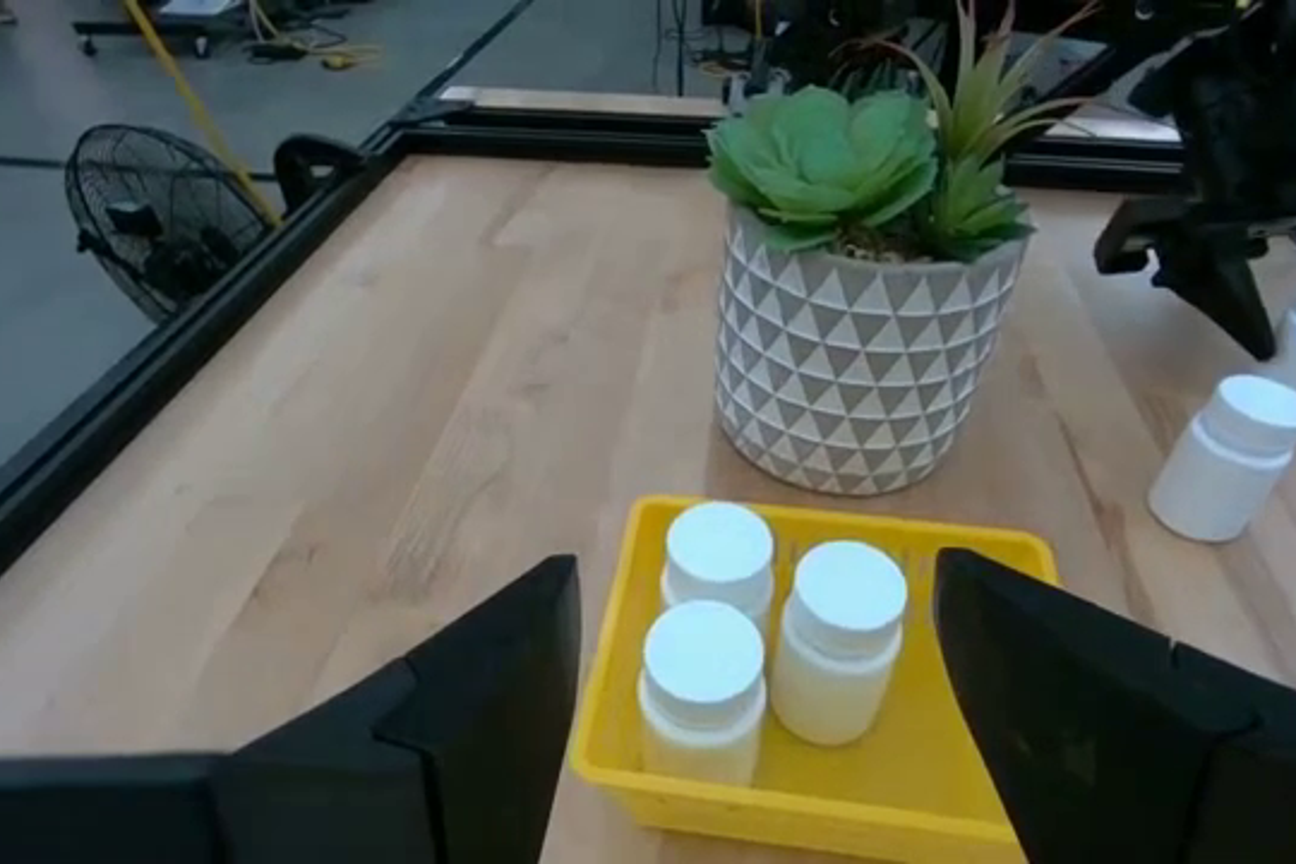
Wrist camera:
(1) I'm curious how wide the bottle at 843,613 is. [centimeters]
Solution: 3.8 centimetres
